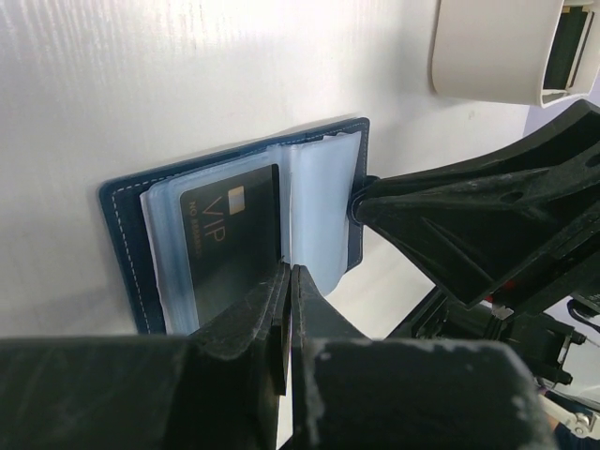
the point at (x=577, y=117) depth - 17.8cm
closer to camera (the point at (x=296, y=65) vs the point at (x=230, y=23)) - the point at (x=230, y=23)
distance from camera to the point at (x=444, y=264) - 20.3cm
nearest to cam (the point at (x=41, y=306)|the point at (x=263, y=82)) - the point at (x=41, y=306)
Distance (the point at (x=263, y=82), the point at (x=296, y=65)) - 2.3cm
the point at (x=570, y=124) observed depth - 18.0cm
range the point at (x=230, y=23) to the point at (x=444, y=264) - 15.9cm
